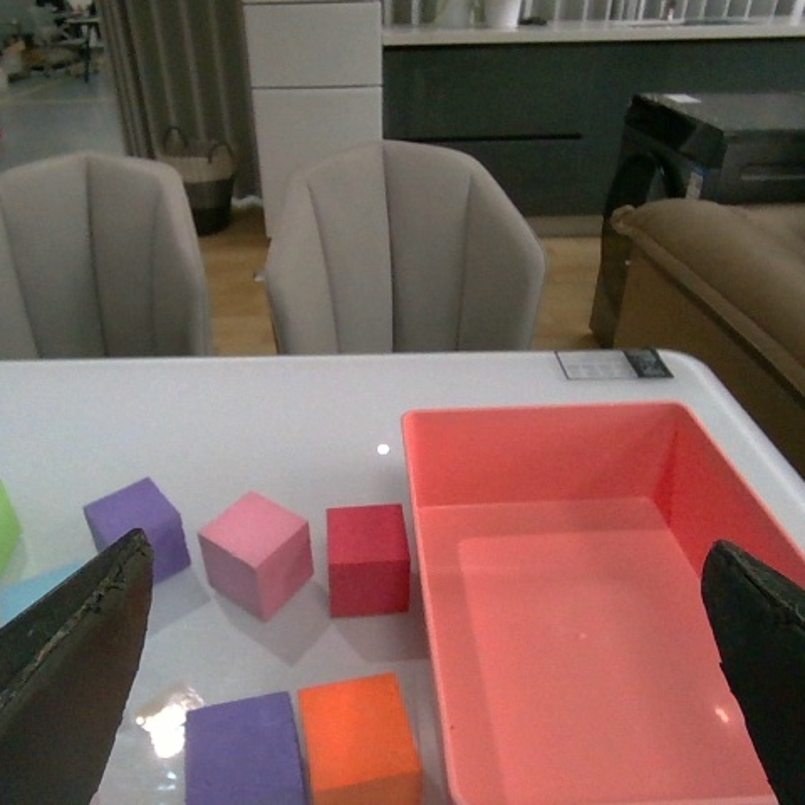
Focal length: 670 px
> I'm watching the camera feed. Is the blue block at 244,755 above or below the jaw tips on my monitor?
below
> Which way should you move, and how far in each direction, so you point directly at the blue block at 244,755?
0.078 m to the left / 0.272 m down
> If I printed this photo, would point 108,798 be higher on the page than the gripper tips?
no
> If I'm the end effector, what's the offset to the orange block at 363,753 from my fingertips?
0.014 m to the left / 0.278 m down / 0.147 m forward
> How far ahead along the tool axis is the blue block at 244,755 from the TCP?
approx. 0.141 m
